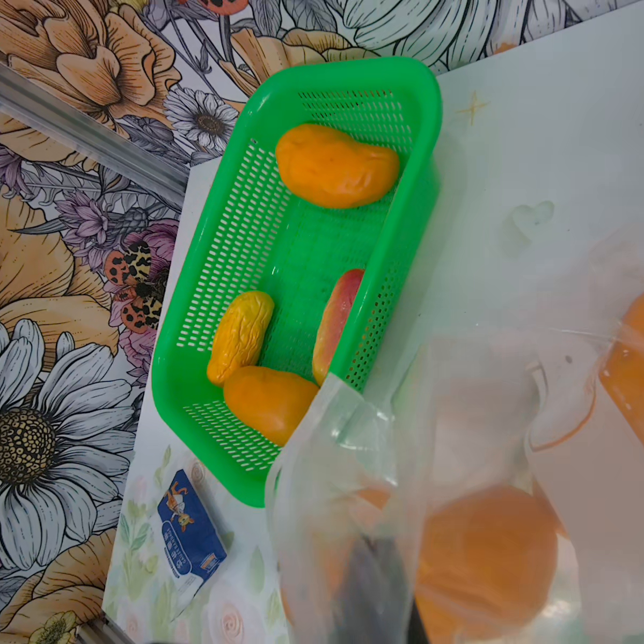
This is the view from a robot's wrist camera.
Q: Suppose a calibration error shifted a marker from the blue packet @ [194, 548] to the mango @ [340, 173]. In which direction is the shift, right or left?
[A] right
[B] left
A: [A]
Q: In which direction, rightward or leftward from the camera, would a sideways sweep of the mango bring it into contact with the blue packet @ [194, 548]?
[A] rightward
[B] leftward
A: [B]
